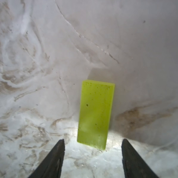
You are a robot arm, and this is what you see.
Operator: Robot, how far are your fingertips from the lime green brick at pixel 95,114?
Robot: That's about 29 millimetres.
